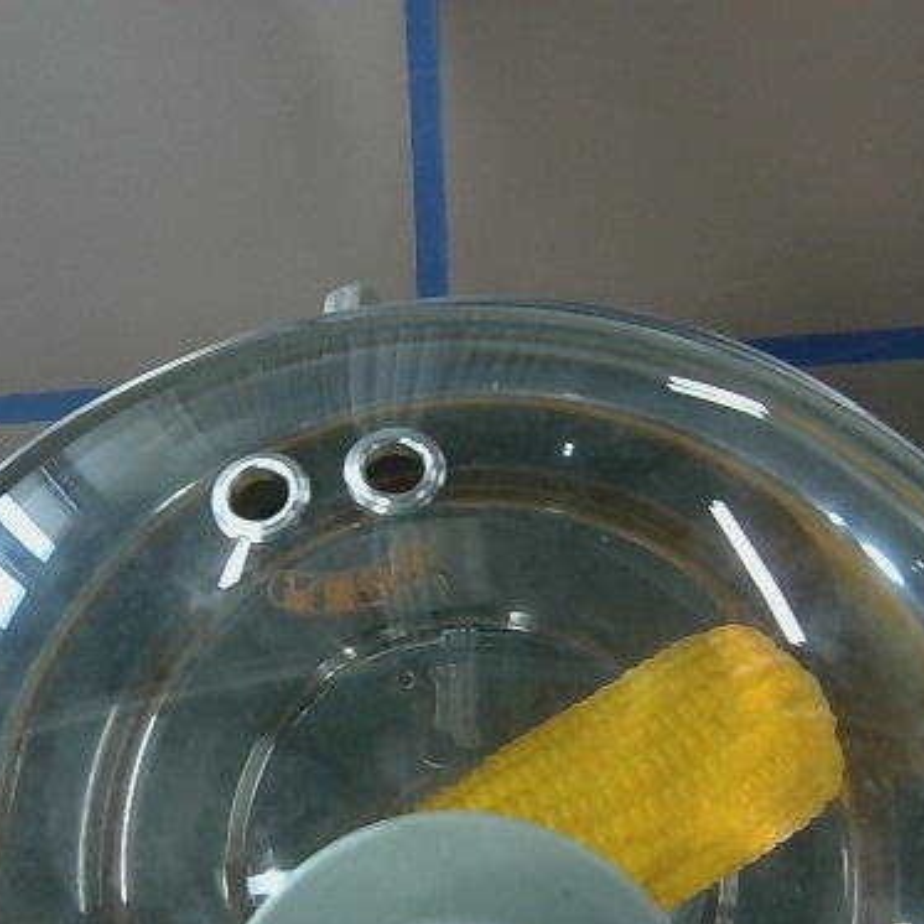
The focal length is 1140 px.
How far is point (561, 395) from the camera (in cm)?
21.7
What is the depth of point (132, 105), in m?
0.38
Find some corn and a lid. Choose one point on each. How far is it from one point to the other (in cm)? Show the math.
Corn: at (684, 769), depth ~ 24.7 cm
Lid: at (343, 546), depth ~ 23.9 cm
Difference in the image plane ~ 8.8 cm
Depth difference = 24.7 - 23.9 = 0.8 cm
Total distance = sqrt(difference in the image plane**2 + depth difference**2) = sqrt(8.8**2 + 0.8**2) = 8.8 cm
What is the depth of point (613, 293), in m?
0.35
